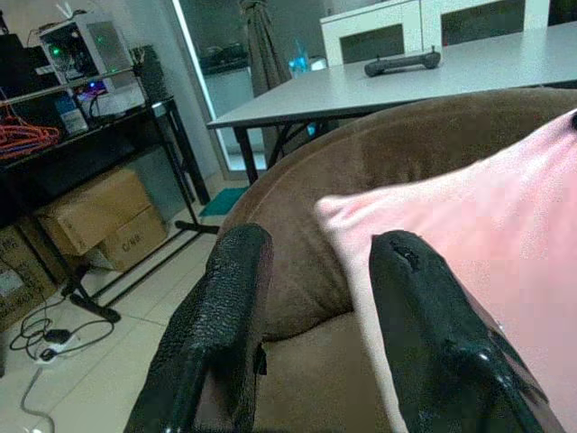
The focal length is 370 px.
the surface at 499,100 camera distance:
0.60 m.
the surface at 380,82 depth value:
0.96 m.
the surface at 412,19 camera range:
1.23 m.
